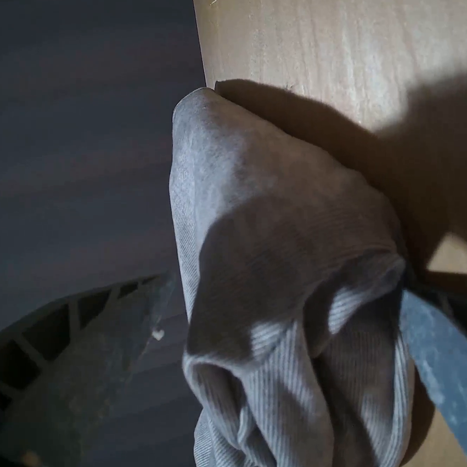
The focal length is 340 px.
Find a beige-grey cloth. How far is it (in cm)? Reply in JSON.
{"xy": [298, 366], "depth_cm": 8.6}
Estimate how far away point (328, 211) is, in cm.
9.4
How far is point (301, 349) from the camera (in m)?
0.085
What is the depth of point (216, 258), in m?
0.099
